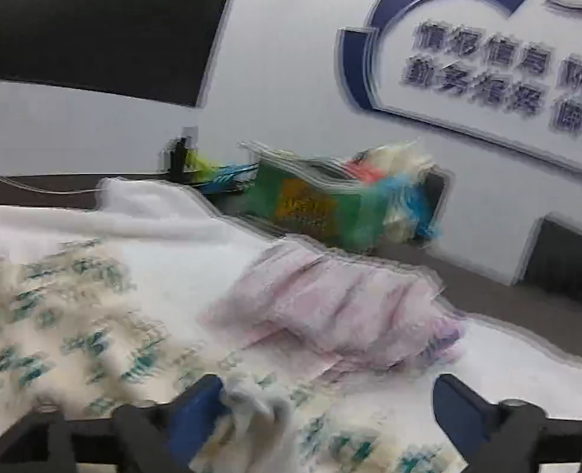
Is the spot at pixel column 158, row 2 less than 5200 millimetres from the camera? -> Yes
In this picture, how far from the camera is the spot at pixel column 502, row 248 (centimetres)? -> 241.3 centimetres
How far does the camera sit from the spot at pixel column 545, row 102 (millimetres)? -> 2204 millimetres
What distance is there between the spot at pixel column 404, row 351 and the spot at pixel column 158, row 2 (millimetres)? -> 2516 millimetres
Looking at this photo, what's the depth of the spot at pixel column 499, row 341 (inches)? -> 20.8 inches
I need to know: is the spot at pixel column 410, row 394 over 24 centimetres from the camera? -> Yes
